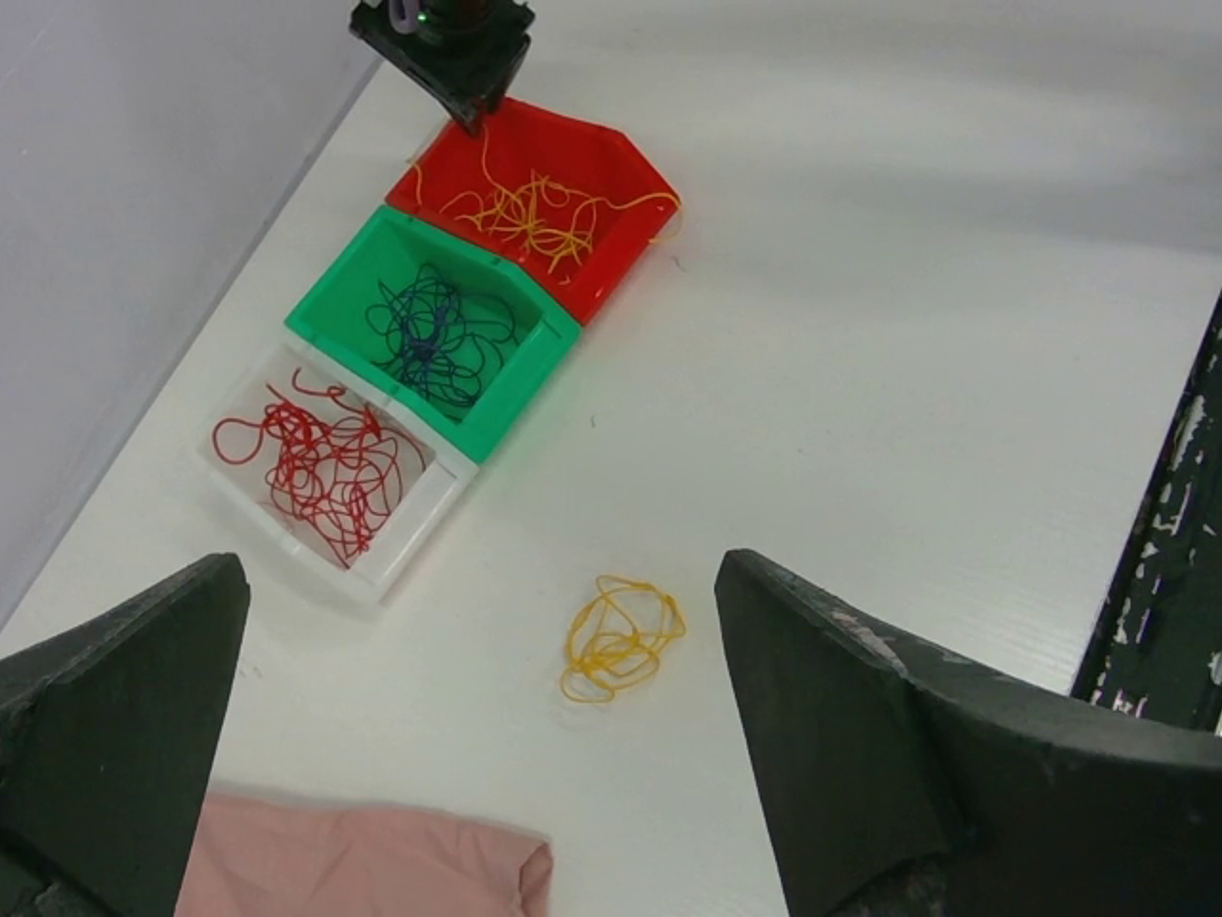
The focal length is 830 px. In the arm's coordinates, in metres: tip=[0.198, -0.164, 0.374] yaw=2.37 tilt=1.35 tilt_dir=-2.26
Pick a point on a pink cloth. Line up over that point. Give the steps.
Pink cloth: at (289, 860)
Where the gripper would land: (737, 762)
Gap right in the image ≈ -0.266 m
Gap up in the image ≈ -0.047 m
Image right, in the arm's axes = (cos(yaw), sin(yaw)) = (cos(2.37), sin(2.37)) = (-0.717, 0.697)
Image up, in the arm's axes = (-sin(yaw), cos(yaw)) = (-0.697, -0.717)
Move = gap right × image right + gap up × image up = -0.266 × (-0.717, 0.697) + (-0.047) × (-0.697, -0.717) = (0.223, -0.152) m
New position = tip + move = (0.198, -0.164) + (0.223, -0.152) = (0.421, -0.316) m
Distance to move = √(0.223² + (-0.152)²) = 0.270 m
Lined up already (within 0.02 m)? 0.270 ≥ 0.02, so no
